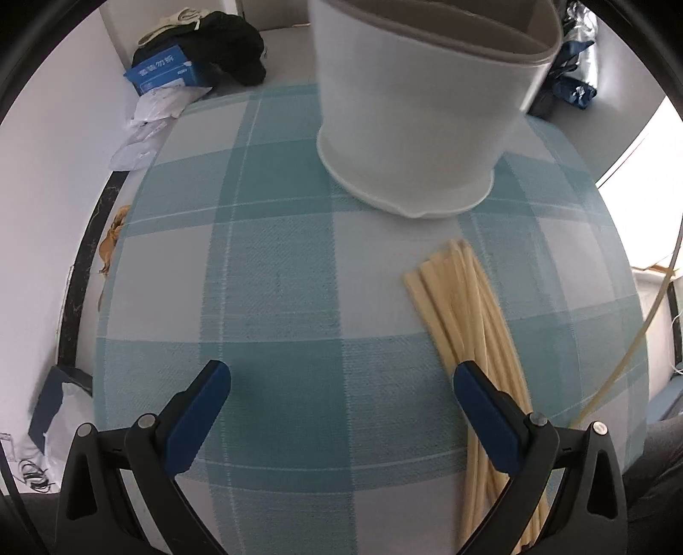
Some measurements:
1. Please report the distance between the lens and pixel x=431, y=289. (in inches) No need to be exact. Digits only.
5
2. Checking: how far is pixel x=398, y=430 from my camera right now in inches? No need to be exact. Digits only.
4
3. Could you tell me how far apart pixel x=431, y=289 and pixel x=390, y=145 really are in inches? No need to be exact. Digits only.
3
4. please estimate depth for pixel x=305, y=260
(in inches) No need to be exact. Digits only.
5
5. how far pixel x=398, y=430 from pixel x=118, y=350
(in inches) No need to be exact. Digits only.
6
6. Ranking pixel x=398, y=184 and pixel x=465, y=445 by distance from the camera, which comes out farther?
pixel x=398, y=184
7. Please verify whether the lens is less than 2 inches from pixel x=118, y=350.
No.
